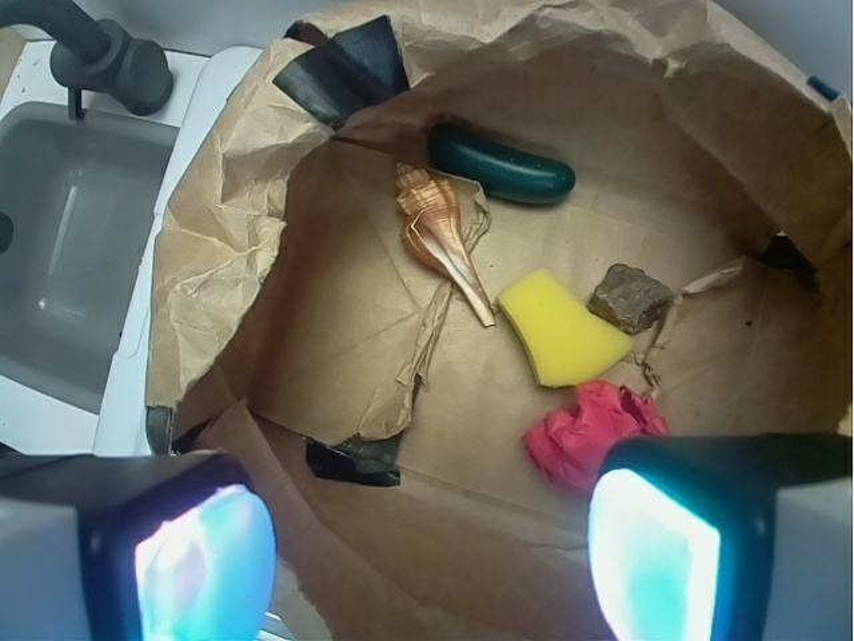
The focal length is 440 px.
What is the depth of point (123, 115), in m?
0.27
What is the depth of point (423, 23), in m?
0.12
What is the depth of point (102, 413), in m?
0.24
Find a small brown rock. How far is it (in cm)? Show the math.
Location: (630, 298)
Edge pixels: (602, 282), (662, 318)
Apparent span = sqrt((662 - 602)^2 + (318 - 282)^2) = 70 px
Physical span: about 3.2 cm
Distance = focal length * physical span / apparent span = 440 * 3.2 / 70 = 20.1 cm
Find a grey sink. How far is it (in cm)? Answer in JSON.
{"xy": [67, 255], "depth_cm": 33.3}
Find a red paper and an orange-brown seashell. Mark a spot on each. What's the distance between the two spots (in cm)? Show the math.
Red paper: at (587, 430), depth: about 16.9 cm
Orange-brown seashell: at (441, 239), depth: about 20.6 cm
Gap across the image: about 9.7 cm
Depth gap = 20.6 - 16.9 = 3.7 cm
Total distance = sqrt(gap across the image^2 + depth gap^2) = sqrt(9.7^2 + 3.7^2) = 10.4 cm
